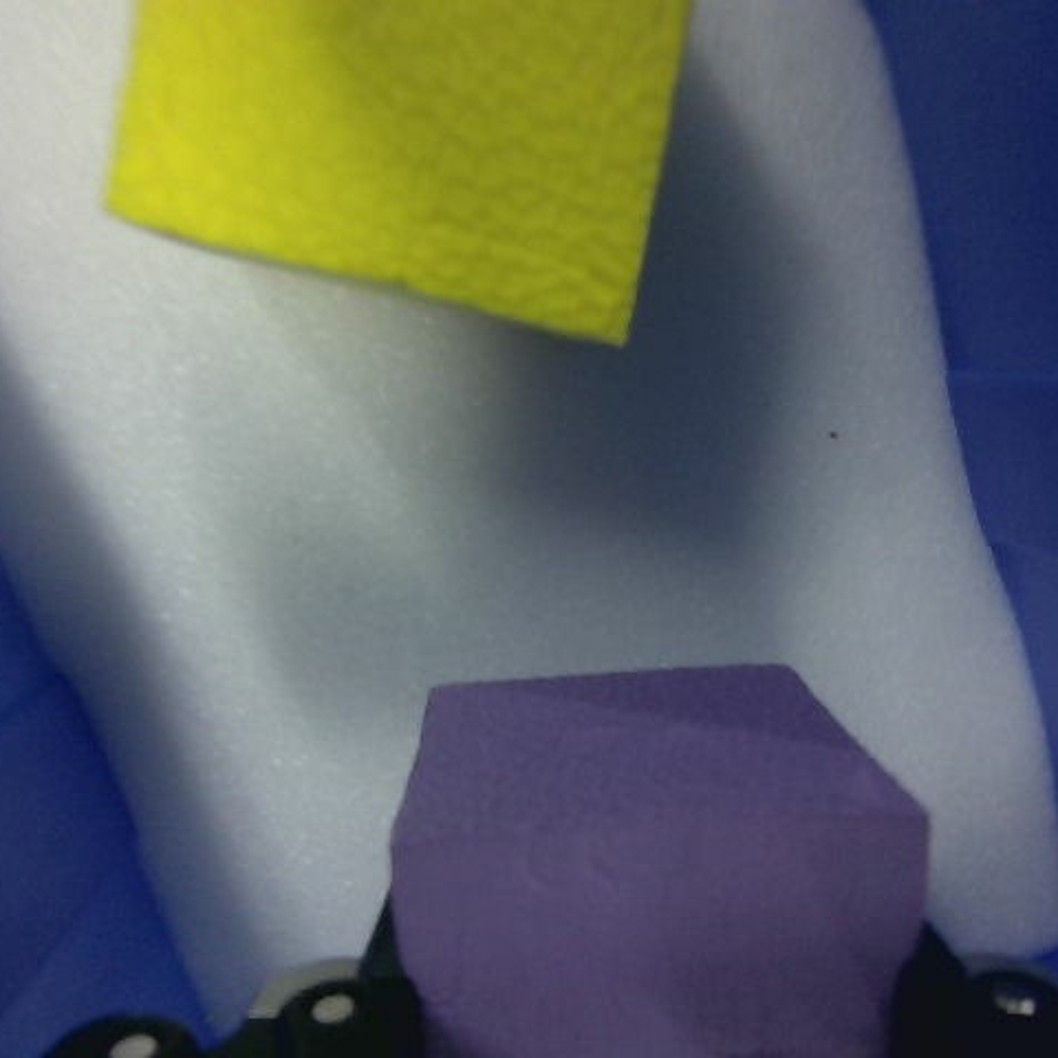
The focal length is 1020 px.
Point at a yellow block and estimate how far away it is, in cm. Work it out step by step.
Position in the image: (452, 148)
Opposite edges: (131, 74), (658, 173)
Size in the image = sqrt((658 - 131)^2 + (173 - 74)^2) = 536 px
Physical size ≈ 5.7 cm
Distance from the camera = focal length * physical size / size in the image = 1020 * 5.7 / 536 = 10.8 cm
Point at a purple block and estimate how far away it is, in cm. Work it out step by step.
Position in the image: (664, 865)
Opposite edges: (393, 861), (924, 861)
Size in the image = 924 - 393 = 531 px
Physical size ≈ 5.9 cm
Distance from the camera = focal length * physical size / size in the image = 1020 * 5.9 / 531 = 11.3 cm
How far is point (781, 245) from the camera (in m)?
0.18
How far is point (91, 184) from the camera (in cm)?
17.3
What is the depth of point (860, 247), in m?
0.19
